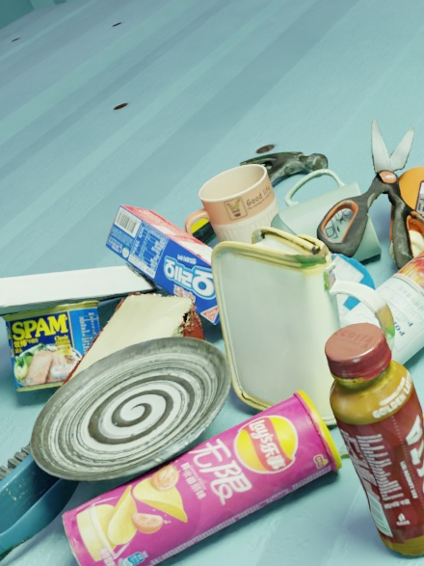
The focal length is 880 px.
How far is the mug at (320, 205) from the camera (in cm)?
98.3
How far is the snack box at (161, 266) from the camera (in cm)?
97.9
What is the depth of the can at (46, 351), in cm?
94.2
